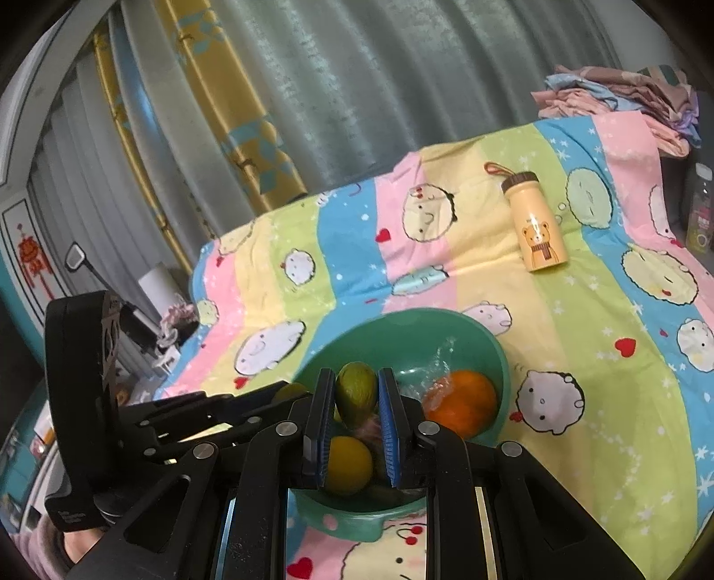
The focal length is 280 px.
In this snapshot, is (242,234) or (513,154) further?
(242,234)

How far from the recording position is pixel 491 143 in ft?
1.215

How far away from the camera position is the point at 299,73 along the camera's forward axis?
0.652m

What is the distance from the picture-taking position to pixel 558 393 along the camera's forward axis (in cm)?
19.0

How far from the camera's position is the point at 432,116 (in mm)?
702

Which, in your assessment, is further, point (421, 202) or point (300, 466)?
point (421, 202)

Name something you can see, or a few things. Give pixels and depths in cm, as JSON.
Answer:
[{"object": "olive-green fruit", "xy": [355, 392], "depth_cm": 11.0}]

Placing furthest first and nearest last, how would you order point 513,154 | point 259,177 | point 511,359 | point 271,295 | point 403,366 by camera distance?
point 259,177 → point 271,295 → point 513,154 → point 403,366 → point 511,359

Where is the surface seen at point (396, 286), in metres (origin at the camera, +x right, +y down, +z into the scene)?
(0.076, -0.035, 0.499)

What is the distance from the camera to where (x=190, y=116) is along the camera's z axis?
0.776 meters

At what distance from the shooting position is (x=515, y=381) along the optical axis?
0.739 feet

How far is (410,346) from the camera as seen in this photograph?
0.290m

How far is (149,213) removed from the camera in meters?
1.043

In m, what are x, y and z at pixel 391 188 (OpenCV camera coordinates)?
(0.065, -0.207, 0.455)

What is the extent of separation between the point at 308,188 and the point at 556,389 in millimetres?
951

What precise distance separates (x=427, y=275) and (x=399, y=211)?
0.402ft

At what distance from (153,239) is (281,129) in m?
0.882

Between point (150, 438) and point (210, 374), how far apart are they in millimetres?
450
